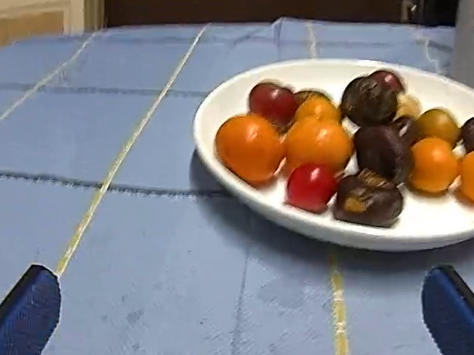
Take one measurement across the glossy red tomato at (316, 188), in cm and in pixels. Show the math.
Real span ≈ 2.9 cm
Opposite edges: (287, 181), (335, 193)
Apparent span = √((335 - 287)² + (193 - 181)²) = 49 px
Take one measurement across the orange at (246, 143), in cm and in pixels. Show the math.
Real span ≈ 4.4 cm
Opposite edges: (225, 121), (275, 172)
Apparent span = √((275 - 225)² + (172 - 121)²) = 71 px
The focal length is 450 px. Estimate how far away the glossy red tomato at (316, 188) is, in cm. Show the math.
Distance = focal length × real span / apparent span = 450 × 2.9 / 49 = 26.6 cm
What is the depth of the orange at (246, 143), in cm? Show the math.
Distance = focal length × real span / apparent span = 450 × 4.4 / 71 = 27.9 cm
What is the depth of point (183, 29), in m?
0.641
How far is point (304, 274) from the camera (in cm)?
23.5
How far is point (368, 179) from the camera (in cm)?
26.0
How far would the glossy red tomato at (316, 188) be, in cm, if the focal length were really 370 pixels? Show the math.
Distance = focal length × real span / apparent span = 370 × 2.9 / 49 = 21.9 cm
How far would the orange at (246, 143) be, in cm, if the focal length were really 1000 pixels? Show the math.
Distance = focal length × real span / apparent span = 1000 × 4.4 / 71 = 62.0 cm
